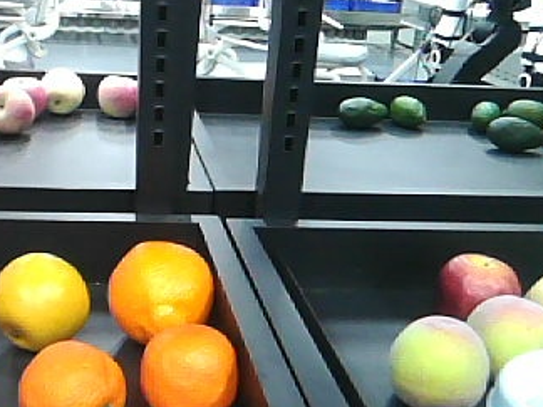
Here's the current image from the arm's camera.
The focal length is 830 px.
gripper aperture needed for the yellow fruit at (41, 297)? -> 3.1in
